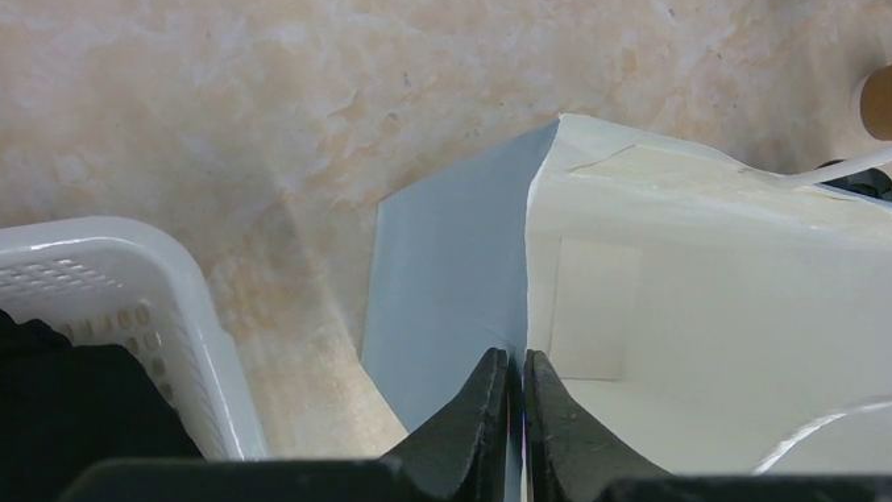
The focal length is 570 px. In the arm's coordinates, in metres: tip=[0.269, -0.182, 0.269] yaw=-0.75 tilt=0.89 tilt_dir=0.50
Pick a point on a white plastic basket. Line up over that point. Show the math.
White plastic basket: pixel (96, 274)
Where the gripper would land: (380, 301)
Offset right in the picture ≈ -0.146 m
Offset up in the picture ≈ 0.020 m
Picture right, in the arm's axes = (cos(yaw), sin(yaw)) = (cos(-0.75), sin(-0.75)) = (0.732, -0.682)
Picture up, in the arm's axes = (-sin(yaw), cos(yaw)) = (0.682, 0.732)
Move = offset right × picture right + offset up × picture up = -0.146 × (0.732, -0.682) + 0.020 × (0.682, 0.732) = (-0.093, 0.114) m
New position = tip + move = (0.269, -0.182) + (-0.093, 0.114) = (0.176, -0.068) m
Length of the move = √((-0.093)² + 0.114²) = 0.147 m
Lined up before moving (within 0.02 m)? 0.147 ≥ 0.02, so no
